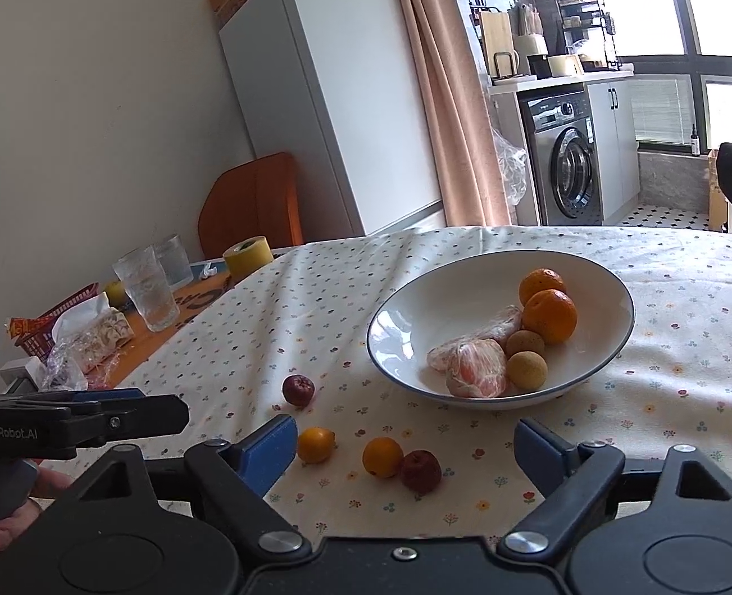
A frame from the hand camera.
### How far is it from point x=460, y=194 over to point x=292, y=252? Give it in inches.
31.7 inches

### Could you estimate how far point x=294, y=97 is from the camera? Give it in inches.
44.2 inches

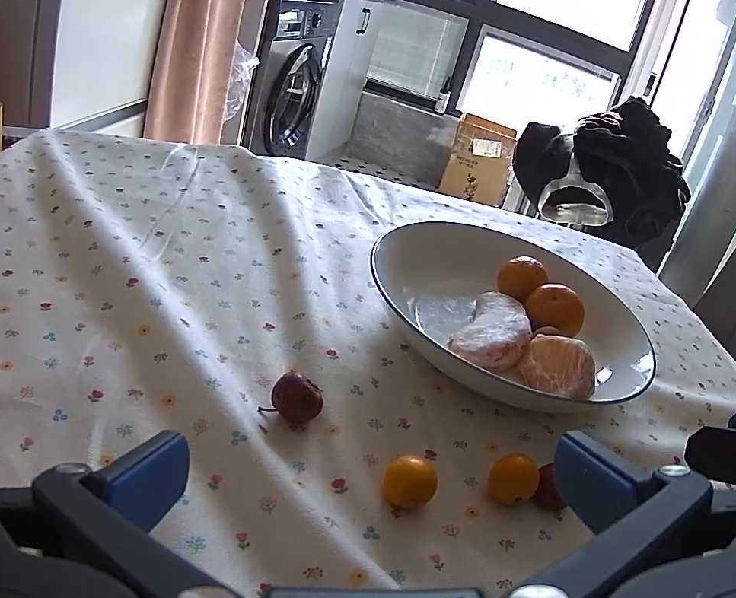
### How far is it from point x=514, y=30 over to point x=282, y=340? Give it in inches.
108.5 inches

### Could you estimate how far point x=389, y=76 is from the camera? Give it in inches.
113.5 inches

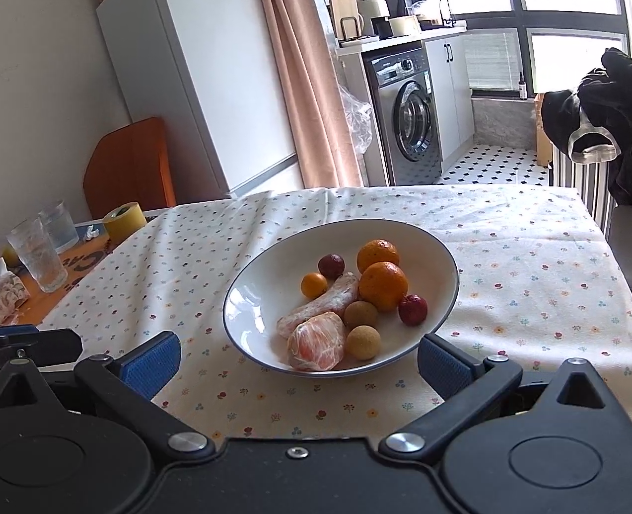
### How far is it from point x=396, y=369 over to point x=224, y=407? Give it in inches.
5.5 inches

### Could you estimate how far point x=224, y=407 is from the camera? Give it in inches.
10.9 inches

